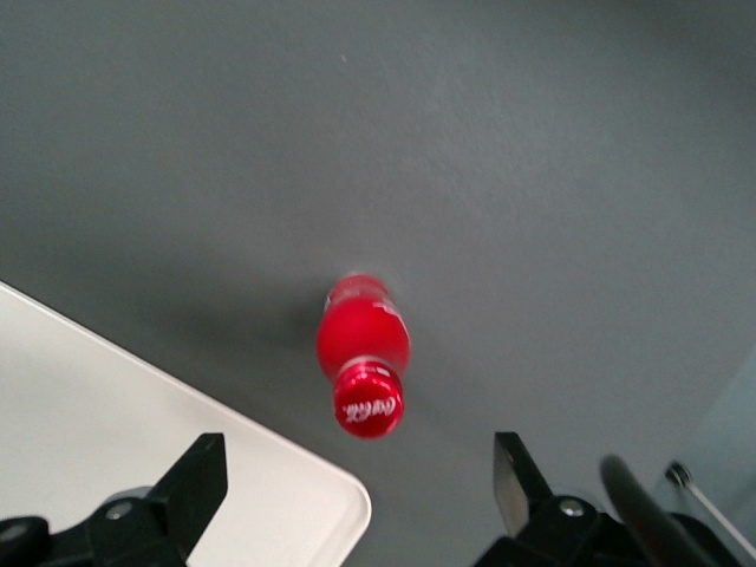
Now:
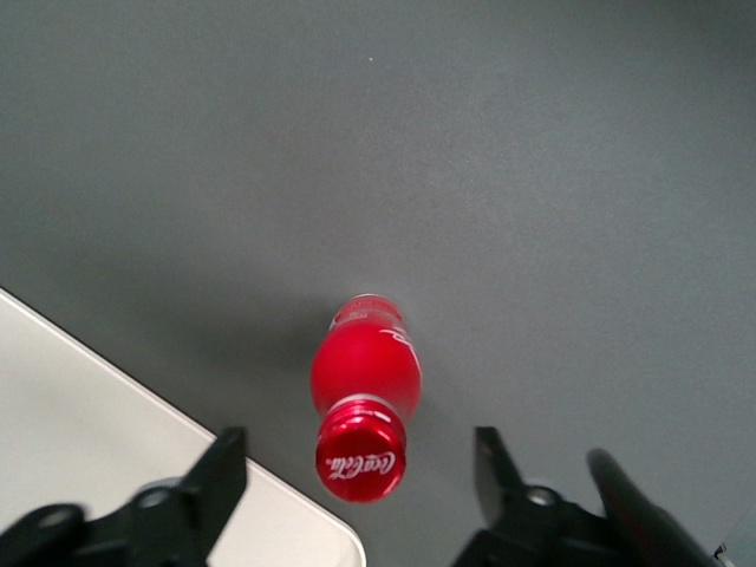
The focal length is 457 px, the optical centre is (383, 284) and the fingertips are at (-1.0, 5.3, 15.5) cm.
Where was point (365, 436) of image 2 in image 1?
[371, 387]
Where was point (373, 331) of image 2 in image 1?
[367, 305]
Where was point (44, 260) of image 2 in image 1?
[40, 253]
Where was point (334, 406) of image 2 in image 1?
[343, 367]
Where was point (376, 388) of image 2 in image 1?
[374, 350]
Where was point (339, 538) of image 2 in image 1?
[346, 485]
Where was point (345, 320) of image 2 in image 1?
[340, 298]
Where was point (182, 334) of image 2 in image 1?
[184, 317]
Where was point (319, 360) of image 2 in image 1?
[323, 332]
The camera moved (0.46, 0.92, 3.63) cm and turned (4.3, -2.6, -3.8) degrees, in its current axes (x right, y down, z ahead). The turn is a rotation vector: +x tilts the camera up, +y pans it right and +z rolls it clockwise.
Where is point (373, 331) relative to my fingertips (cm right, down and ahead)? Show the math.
Match in image 1: (367, 305)
Lens distortion: small, but the point shifts too little to triangulate reliably
Depth by eye: about 18.7 cm
Right of the camera = (x - centre x) * depth / focal length = (373 - 383) * 18.7 / 457 = -0.4 cm
Down from the camera = (y - centre y) * depth / focal length = (331 - 284) * 18.7 / 457 = 1.9 cm
From the fingertips = (right, down, depth) - fingertips = (-0.4, 1.9, 18.7) - (-1.0, 5.3, 15.5) = (0.6, -3.4, 3.2) cm
Between the fingers? no
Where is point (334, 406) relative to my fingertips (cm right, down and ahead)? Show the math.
Match in image 1: (343, 367)
Lens distortion: small
Without the rotation = (343, 367) rotated by (-4.3, 2.6, 3.8) degrees = (357, 400)
Parallax in x = 357 - 334 = 23 px
Pixels from centre = 357 - 383 = -26 px
Depth = (focal length * move right - pixels from centre * move ahead) / parallax = (457 * 0.46 - (-26) * 3.63) / 23 = (210.22 - (-94.38)) / 23 = 304.6 / 23 = 13.2 cm
Right of the camera = (x - centre x) * depth / focal length = (334 - 383) * 13.2 / 457 = -1.4 cm
Down from the camera = (y - centre y) * depth / focal length = (406 - 284) * 13.2 / 457 = 3.5 cm
From the fingertips = (right, down, depth) - fingertips = (-1.4, 3.5, 13.2) - (-1.0, 5.3, 15.5) = (-0.4, -1.8, -2.3) cm
Between the fingers? no
